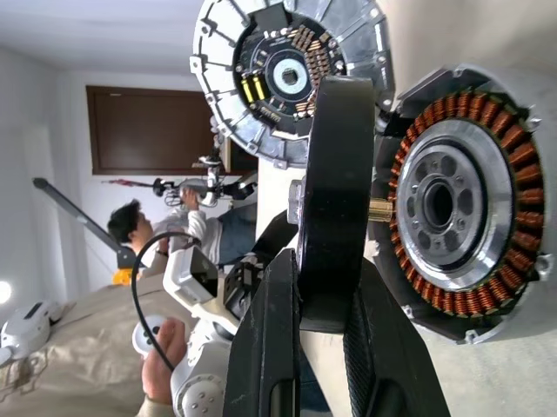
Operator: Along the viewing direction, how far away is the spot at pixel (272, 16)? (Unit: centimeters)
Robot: 14.9 centimeters
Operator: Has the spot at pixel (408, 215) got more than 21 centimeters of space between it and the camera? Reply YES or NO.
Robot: NO
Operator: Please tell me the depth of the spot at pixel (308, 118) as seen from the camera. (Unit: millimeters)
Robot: 169 millimeters
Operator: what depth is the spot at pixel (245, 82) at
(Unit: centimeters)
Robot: 17.3 centimeters
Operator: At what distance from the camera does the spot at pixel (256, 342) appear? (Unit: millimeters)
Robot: 64 millimeters
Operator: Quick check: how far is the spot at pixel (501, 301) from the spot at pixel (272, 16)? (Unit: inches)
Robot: 5.6 inches
